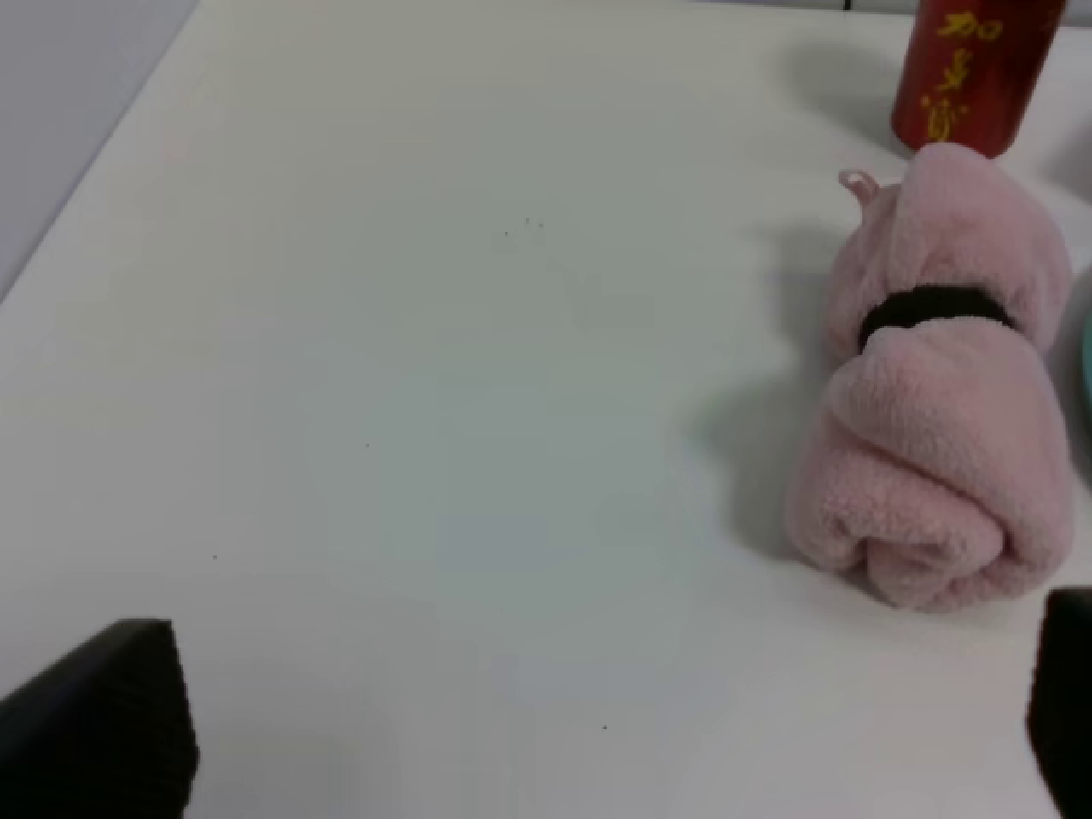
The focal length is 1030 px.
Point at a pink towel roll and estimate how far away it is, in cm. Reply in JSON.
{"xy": [940, 394], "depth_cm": 33.0}
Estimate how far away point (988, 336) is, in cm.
35.4
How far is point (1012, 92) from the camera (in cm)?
50.5
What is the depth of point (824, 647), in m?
0.376
